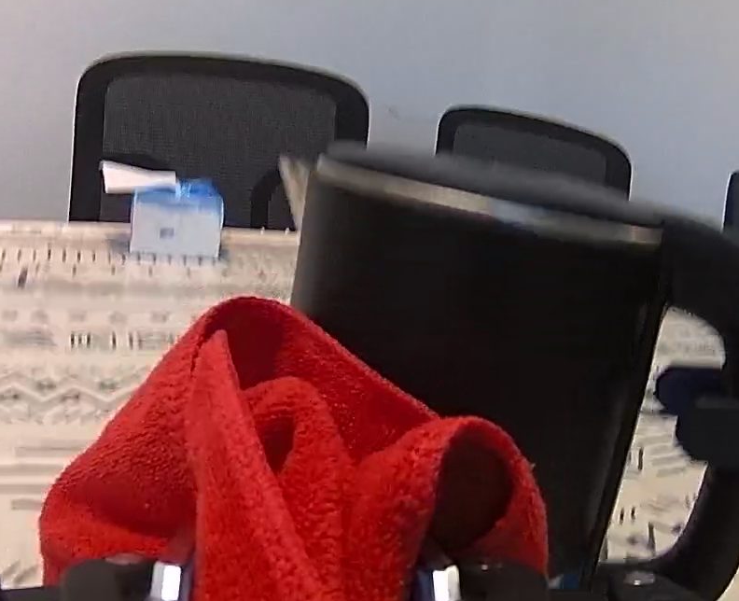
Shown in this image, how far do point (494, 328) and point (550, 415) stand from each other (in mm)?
28

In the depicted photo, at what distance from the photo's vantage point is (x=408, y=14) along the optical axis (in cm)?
172.1

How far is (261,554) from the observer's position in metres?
0.092

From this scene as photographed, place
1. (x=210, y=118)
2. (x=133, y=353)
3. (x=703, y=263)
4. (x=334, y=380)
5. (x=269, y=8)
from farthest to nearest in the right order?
(x=269, y=8), (x=210, y=118), (x=133, y=353), (x=703, y=263), (x=334, y=380)

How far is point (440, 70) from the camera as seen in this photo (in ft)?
5.885

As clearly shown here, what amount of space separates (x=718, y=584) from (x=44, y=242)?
0.736m

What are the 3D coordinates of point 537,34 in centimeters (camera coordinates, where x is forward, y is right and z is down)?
(186.1, 48.8, -76.0)

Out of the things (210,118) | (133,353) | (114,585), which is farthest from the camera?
(210,118)

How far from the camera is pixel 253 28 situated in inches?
62.88

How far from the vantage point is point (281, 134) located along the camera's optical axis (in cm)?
103.7

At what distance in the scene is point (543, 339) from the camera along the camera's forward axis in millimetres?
166

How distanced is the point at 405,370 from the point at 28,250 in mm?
633

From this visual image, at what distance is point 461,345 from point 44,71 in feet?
5.188

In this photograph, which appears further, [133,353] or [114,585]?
[133,353]

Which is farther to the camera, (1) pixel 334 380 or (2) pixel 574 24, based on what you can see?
(2) pixel 574 24

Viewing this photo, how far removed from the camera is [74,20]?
4.694 ft

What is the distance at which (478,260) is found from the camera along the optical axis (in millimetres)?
163

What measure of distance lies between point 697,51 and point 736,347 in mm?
2316

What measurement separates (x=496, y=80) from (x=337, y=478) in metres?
1.896

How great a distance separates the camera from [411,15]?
1.724 meters

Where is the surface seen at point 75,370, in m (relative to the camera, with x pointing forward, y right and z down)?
(0.413, -0.186, 0.043)

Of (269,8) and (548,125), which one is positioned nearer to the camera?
(548,125)

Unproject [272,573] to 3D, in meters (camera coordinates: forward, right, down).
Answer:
(0.090, -0.013, 0.037)
